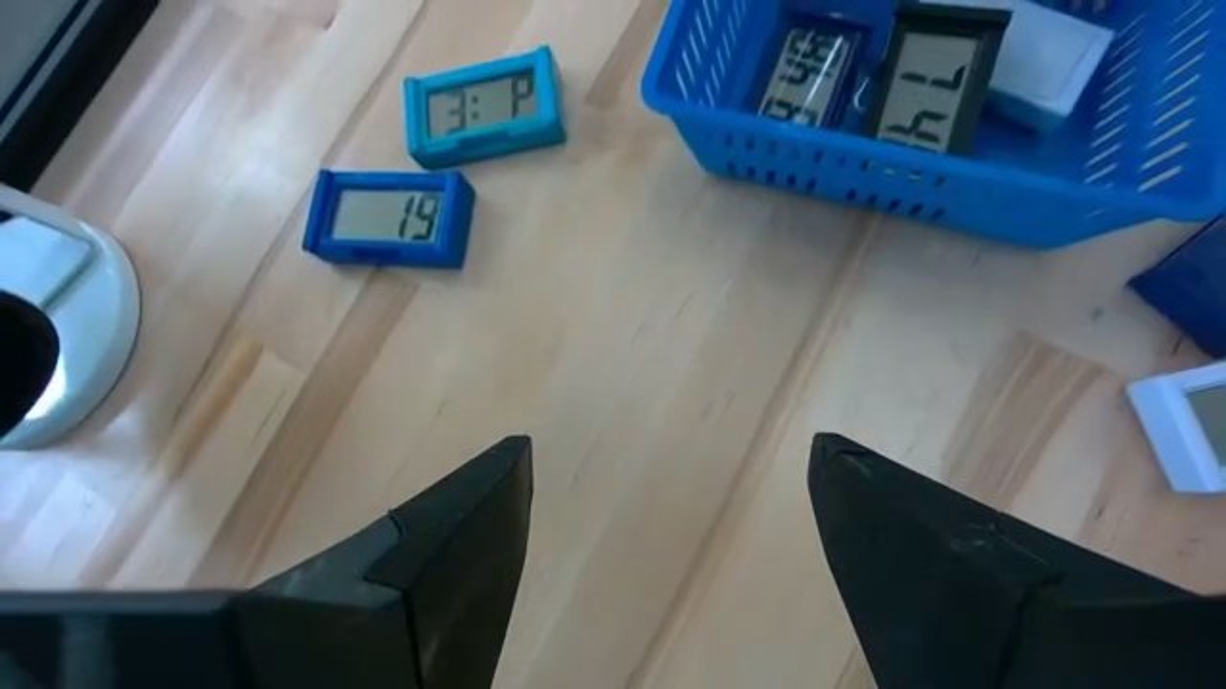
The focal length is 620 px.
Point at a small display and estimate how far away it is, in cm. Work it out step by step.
Pixel: (947, 37)
Endpoints: (887, 60), (987, 86)
Apparent size = √((987 - 887)² + (86 - 60)²) = 103 px
Actual size ≈ 3.2 cm
Depth = focal length × actual size / apparent size = 620 × 3.2 / 103 = 19.3 cm
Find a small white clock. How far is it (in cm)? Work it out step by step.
Pixel: (1177, 400)
Endpoints: (1177, 374), (1177, 490)
Apparent size = 490 - 374 = 116 px
Actual size ≈ 3.5 cm
Depth = focal length × actual size / apparent size = 620 × 3.5 / 116 = 18.7 cm
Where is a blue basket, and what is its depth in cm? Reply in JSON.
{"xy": [1125, 171], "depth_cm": 18.7}
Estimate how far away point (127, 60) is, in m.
0.302
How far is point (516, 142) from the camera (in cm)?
24.6
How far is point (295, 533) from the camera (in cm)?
23.4
